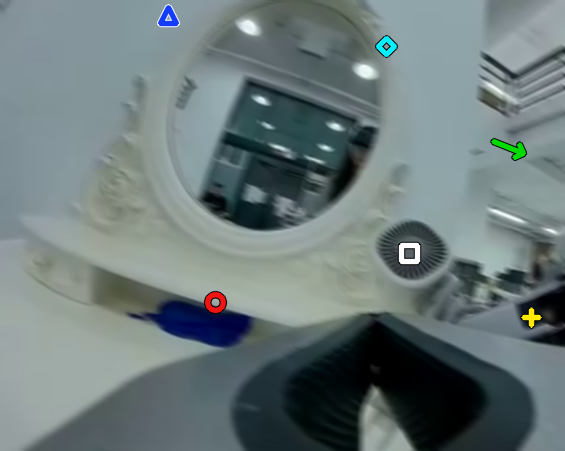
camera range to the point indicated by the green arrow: 73.0 inches
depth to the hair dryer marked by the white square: 7.0 inches
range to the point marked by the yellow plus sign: 4.2 inches
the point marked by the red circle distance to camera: 15.1 inches
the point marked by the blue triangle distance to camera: 18.6 inches
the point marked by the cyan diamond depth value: 18.0 inches
